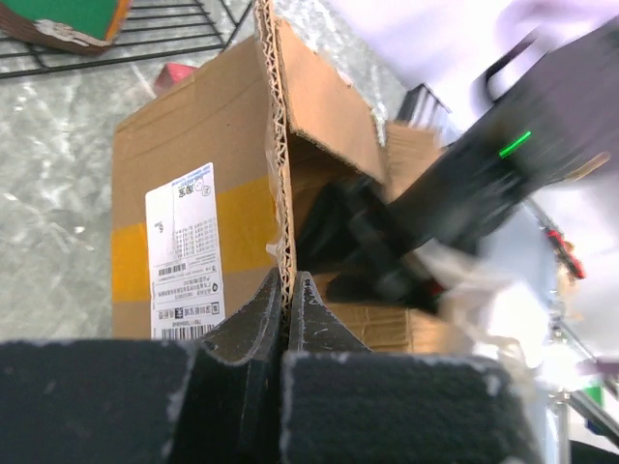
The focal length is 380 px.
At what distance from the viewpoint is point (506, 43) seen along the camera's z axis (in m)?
0.671

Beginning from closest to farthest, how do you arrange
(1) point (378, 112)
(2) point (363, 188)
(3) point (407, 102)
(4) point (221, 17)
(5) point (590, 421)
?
1. (2) point (363, 188)
2. (4) point (221, 17)
3. (1) point (378, 112)
4. (3) point (407, 102)
5. (5) point (590, 421)

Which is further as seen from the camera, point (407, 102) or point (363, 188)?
point (407, 102)

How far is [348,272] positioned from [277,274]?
109 mm

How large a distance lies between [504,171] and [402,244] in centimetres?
6.7

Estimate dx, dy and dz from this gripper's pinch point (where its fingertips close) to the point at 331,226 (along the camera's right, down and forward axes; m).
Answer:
(0.021, -0.023, 0.103)

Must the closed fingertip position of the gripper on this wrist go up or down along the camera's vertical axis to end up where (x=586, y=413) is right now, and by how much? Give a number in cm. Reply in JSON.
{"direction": "down", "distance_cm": 36.2}

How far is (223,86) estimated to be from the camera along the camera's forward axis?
21.4 cm

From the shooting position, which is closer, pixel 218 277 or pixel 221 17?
pixel 218 277

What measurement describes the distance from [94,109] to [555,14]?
70.4 cm

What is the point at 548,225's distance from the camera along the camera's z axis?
37.78 inches

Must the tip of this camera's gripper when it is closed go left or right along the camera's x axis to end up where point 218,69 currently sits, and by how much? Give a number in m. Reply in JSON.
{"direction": "left", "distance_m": 0.047}

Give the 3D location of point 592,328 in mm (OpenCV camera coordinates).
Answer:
(769, 254, 1013)

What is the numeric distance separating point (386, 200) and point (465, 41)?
0.614 metres

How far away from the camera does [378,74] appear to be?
70.2 centimetres

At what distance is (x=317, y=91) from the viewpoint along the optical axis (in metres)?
0.208

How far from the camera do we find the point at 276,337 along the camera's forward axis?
0.280 feet

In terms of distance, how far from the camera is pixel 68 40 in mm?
343

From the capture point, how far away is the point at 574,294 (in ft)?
3.026

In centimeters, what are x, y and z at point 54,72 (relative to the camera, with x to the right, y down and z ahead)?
(-24.4, -15.6, 36.0)

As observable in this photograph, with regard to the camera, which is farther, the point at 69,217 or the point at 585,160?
the point at 69,217

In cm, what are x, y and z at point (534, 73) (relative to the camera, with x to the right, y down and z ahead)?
(9.3, -6.6, 15.4)

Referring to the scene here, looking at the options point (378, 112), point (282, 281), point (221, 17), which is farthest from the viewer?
point (378, 112)

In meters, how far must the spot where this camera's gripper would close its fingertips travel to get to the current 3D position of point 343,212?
0.104

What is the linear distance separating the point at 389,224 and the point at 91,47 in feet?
1.115

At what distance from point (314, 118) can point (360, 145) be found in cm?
5.1

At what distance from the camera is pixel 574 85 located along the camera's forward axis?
0.145 meters
